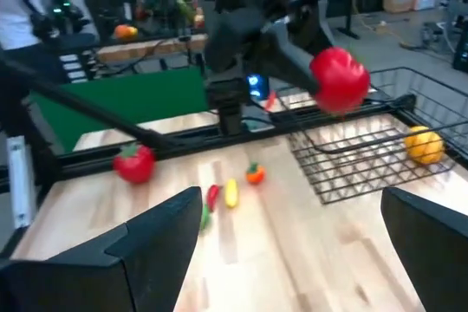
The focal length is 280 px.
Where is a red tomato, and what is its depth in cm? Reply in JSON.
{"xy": [133, 160], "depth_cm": 48.4}
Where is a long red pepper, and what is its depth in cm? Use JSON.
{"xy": [213, 191], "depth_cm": 46.6}
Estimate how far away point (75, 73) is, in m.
1.51
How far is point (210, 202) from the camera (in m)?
0.45
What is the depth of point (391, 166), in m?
0.50
